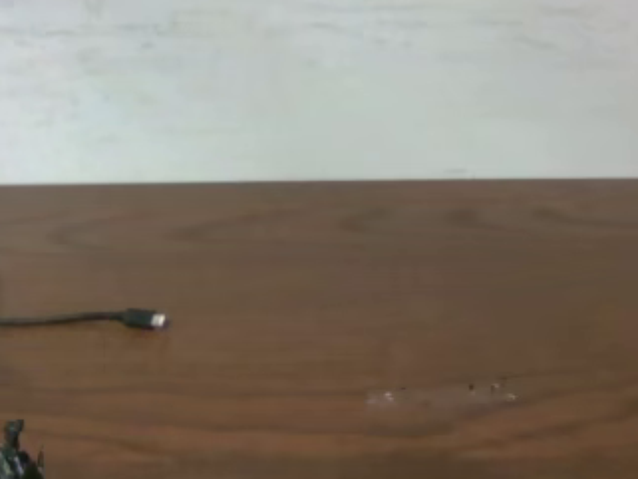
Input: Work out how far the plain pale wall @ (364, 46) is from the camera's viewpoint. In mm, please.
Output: 555 millimetres or so.
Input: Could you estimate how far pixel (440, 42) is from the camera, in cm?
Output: Roughly 55.0 centimetres from the viewpoint.
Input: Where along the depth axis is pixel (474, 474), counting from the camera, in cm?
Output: Roughly 30.0 centimetres from the viewpoint.
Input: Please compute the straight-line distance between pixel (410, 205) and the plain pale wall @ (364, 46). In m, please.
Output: Best guess: 0.140 metres.
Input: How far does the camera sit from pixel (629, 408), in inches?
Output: Roughly 13.1 inches from the viewpoint.
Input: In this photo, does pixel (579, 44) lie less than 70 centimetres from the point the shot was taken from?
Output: Yes
